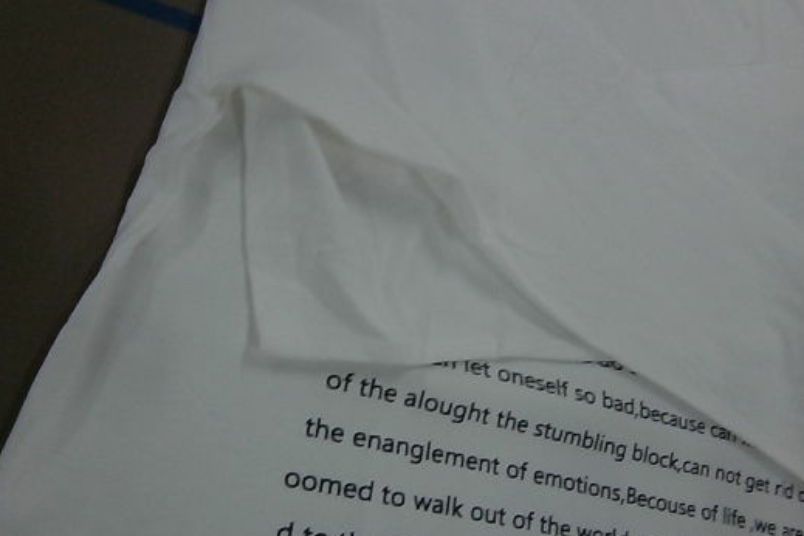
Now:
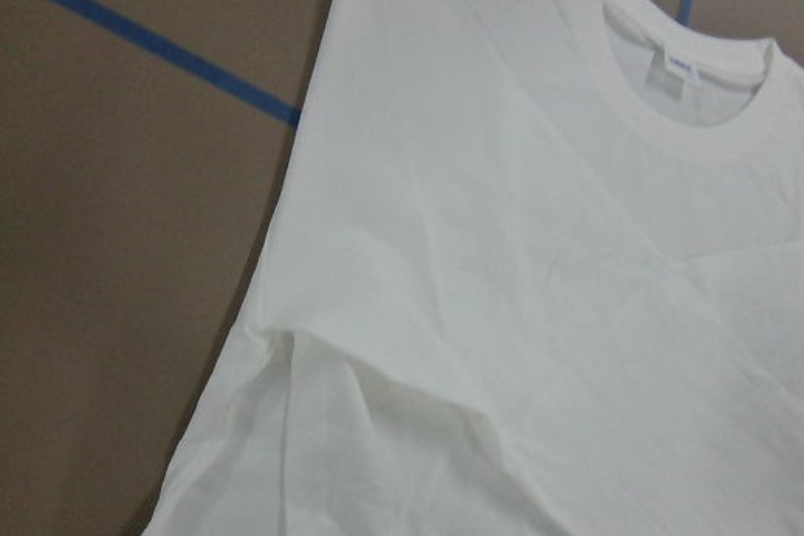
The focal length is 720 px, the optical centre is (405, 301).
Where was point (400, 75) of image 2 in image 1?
out of view
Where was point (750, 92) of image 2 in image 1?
out of view
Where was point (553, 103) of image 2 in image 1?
out of view
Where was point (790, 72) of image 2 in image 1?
out of view
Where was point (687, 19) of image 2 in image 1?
out of view
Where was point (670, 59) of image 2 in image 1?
out of view
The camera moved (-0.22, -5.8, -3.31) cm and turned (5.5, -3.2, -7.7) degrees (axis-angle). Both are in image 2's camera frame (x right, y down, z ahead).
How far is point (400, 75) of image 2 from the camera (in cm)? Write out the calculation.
Match in image 1: out of view, so can't triangulate
Depth ≈ 40.3 cm
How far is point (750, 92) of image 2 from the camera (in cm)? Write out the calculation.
Match in image 1: out of view, so can't triangulate
Depth ≈ 52.2 cm
